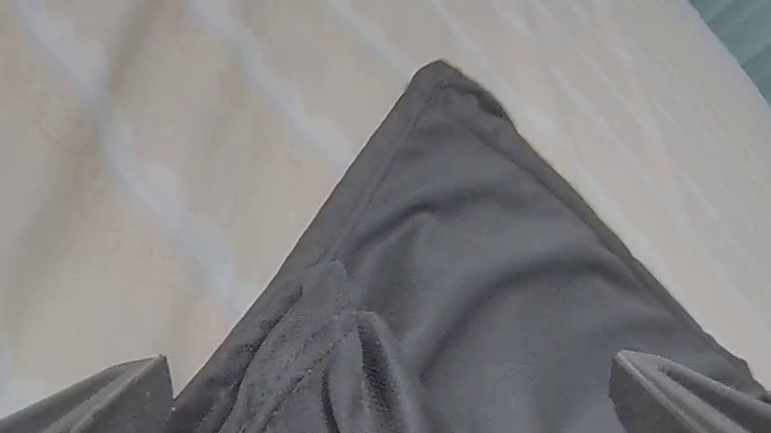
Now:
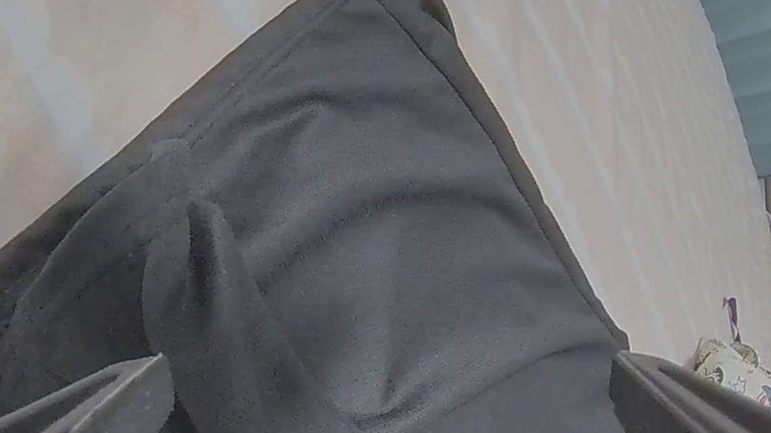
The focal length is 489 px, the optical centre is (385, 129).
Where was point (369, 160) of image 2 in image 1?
[477, 251]
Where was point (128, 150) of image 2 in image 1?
[274, 284]
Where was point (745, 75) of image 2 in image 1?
out of view
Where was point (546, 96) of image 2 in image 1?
[605, 159]
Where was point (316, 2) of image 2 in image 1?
[394, 125]
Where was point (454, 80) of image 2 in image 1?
[526, 164]
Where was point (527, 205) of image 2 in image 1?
[620, 262]
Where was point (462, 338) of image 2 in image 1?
[600, 396]
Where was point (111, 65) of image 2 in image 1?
[241, 214]
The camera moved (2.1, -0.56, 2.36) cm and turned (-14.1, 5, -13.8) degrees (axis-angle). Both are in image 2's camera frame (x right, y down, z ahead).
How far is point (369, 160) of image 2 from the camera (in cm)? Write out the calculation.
Same point in image 1: (477, 251)
Lens distortion: small
With the camera's turn undone = (477, 251) rotated by (14.1, -5, 13.8) degrees = (415, 141)
Parallax in x = 415 - 369 = 46 px
Pixels from centre = 415 - 385 = 30 px
Depth = (focal length · move right - pixels from centre · move ahead) / parallax = (489 · 2.1 - 30 · 2.36) / 46 = (1026.9 - 70.8) / 46 = 956.1 / 46 = 20.8 cm
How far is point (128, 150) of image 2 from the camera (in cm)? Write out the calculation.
Same point in image 1: (274, 284)
Lens distortion: too large to triangulate
Estimated depth ≈ 14.3 cm
